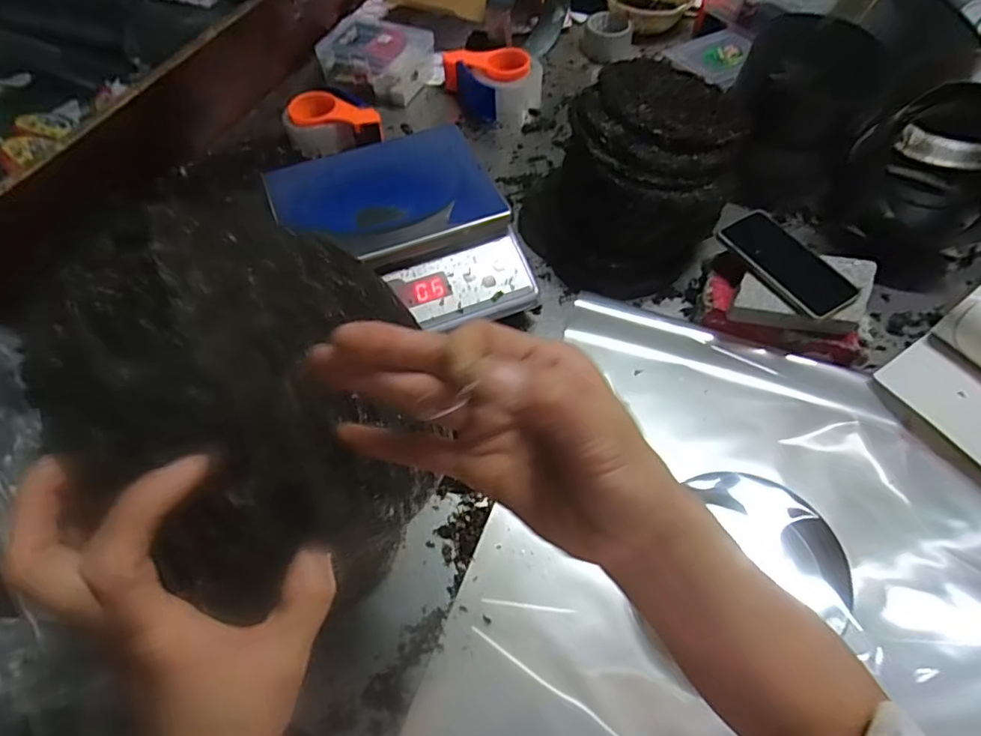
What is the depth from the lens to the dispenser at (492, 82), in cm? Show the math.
Edge pixels: (445, 87), (542, 87)
Actual size across the view ≈ 16.9 cm
Apparent size = 542 − 445 = 97 px
Focal length ≈ 570 px
Distance from the camera = focal length × actual size / apparent size = 570 × 16.9 / 97 = 99.3 cm
